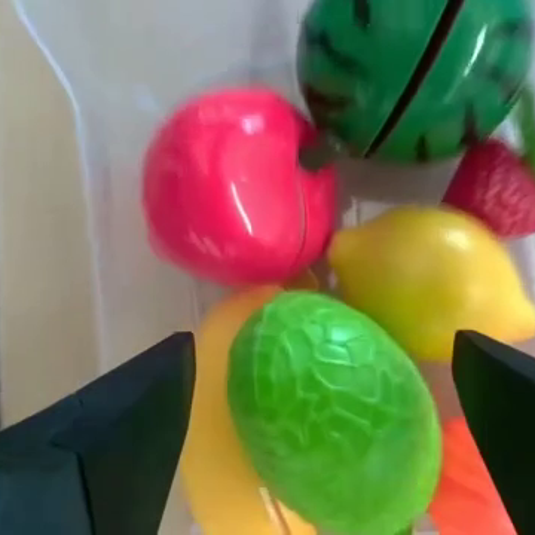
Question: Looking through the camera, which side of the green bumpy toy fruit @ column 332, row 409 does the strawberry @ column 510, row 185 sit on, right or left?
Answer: right

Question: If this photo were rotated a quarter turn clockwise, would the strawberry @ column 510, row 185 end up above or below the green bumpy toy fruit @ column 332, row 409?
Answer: below

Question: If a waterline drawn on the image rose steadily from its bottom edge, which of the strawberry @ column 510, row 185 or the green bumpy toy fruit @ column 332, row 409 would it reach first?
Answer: the green bumpy toy fruit

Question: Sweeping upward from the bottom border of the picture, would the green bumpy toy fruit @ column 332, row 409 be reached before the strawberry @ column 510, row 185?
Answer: yes

